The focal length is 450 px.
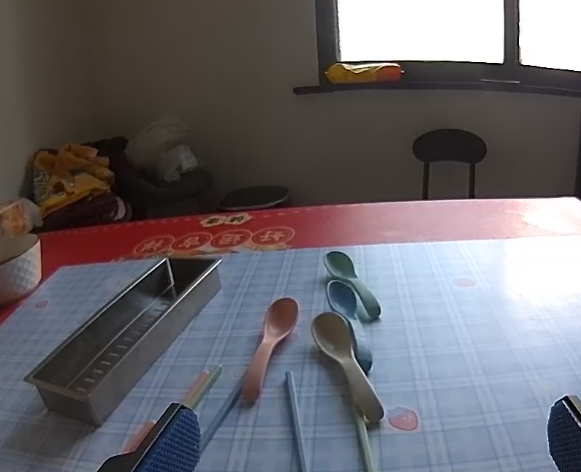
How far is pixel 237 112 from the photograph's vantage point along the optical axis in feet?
5.049

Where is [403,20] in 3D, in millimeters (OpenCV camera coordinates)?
(378, -804, 1492)

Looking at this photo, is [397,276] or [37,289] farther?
[37,289]

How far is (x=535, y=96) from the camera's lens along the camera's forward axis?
4.543 ft

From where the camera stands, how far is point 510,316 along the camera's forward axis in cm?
44.8

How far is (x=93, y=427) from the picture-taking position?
0.367 m

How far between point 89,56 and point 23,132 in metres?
0.498

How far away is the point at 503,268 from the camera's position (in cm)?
55.6

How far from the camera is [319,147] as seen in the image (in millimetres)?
1543

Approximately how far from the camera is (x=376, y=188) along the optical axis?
1561 mm

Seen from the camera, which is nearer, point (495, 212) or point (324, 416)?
point (324, 416)

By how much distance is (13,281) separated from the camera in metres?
0.629

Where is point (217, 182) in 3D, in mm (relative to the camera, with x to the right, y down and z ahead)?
(-266, -195, 1616)

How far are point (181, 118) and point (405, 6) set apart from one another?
2.948 ft

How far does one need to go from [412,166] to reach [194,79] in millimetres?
828

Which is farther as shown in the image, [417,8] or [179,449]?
[417,8]

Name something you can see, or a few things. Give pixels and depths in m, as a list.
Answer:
- pink spoon (272, 340): 0.446 m
- blue plaid tablecloth (560, 358): 0.367 m

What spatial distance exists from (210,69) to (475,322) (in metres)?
1.343
